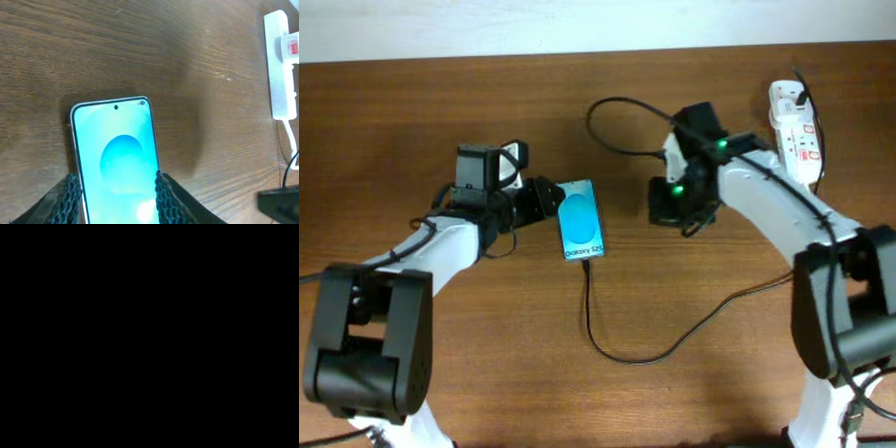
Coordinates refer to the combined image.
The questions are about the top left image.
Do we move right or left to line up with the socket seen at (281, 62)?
right

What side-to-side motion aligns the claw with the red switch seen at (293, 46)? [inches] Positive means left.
-11.7

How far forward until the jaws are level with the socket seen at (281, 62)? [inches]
11.8

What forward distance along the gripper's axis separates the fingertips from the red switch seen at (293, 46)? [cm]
28.7

